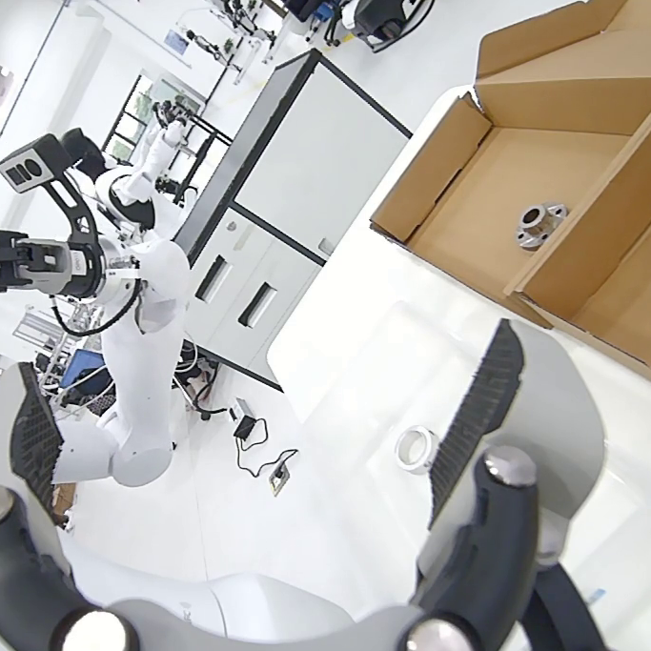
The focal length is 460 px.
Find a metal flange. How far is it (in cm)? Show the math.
Position in the image: (539, 221)
Edges: (519, 245), (552, 205)
Size in pixels = √((552 − 519)² + (245 − 205)²) = 52 px
Actual size ≈ 5.0 cm
Distance from the camera = focal length × actual size / size in pixels = 460 × 5.0 / 52 = 44.2 cm
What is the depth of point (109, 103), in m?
4.31
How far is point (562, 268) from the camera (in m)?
0.38
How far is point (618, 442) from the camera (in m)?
0.33
